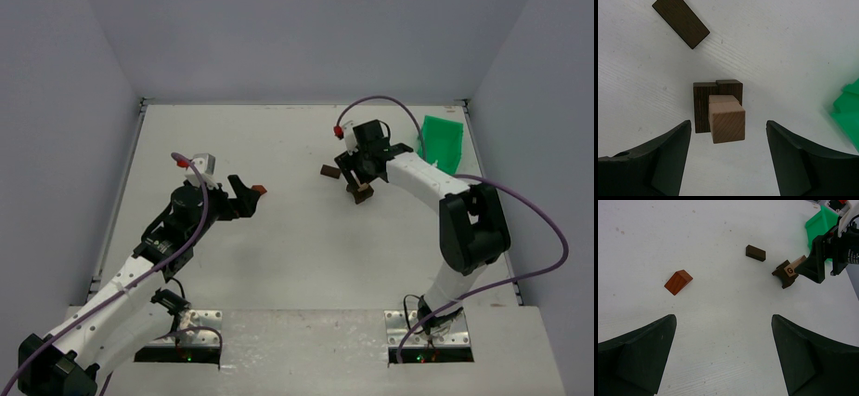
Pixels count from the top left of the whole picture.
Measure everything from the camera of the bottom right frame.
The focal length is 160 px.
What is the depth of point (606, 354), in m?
0.066
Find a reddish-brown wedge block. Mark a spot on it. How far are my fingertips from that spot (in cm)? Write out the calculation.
Where the fingertips would meet: pixel (722, 325), depth: about 14.8 cm
Reddish-brown wedge block: pixel (678, 281), depth: about 33.0 cm
Ahead = object depth - fingertip depth = 33.0 - 14.8 = 18.2 cm
Right of the fingertips: about -10.1 cm
Down from the fingertips: about -6.1 cm
Distance = sqrt(ahead^2 + right^2 + down^2) = sqrt(18.2^2 + (-10.1)^2 + (-6.1)^2) = 21.7 cm
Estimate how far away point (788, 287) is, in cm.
49.5
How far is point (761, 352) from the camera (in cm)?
38.5
